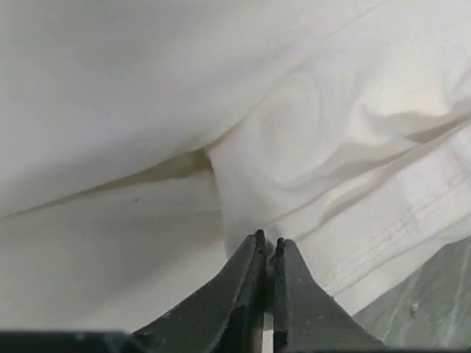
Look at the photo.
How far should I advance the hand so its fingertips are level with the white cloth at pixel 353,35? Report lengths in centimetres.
8.7 centimetres
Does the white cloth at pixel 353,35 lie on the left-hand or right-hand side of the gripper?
right
